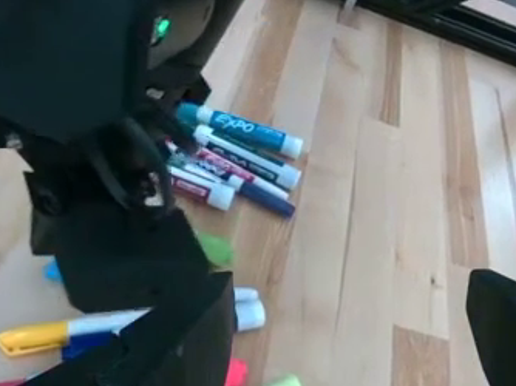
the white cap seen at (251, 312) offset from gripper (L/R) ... left by 4.9 cm
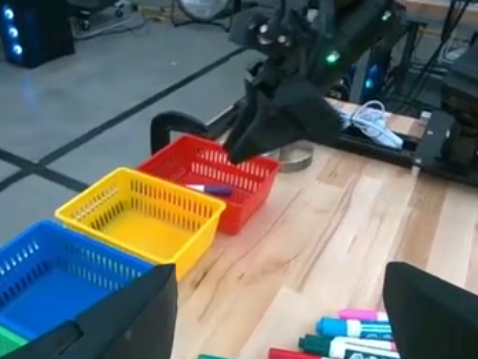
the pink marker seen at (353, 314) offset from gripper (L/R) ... right by 9.6 cm
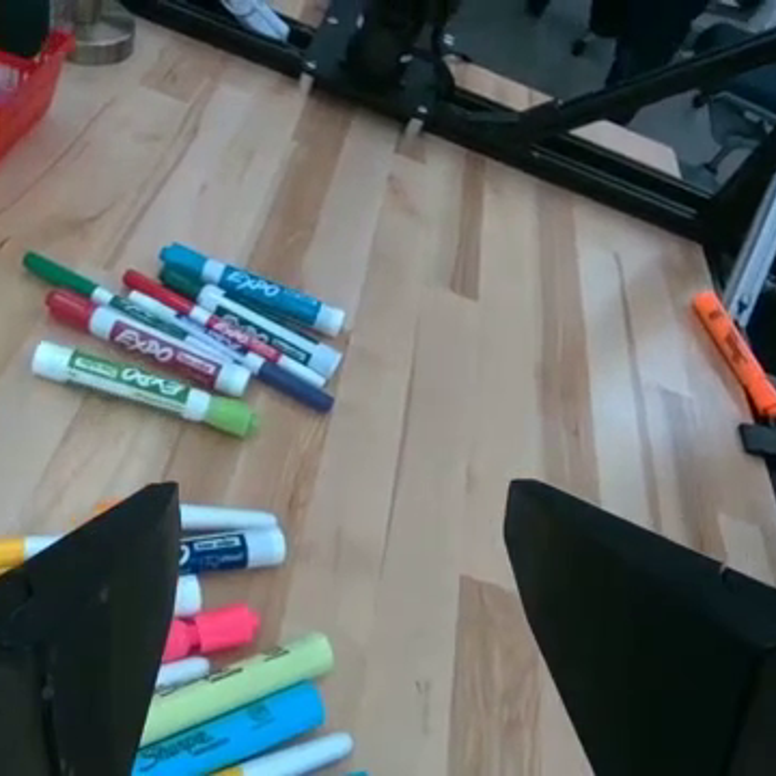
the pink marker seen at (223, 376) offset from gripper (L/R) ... left by 4.6 cm
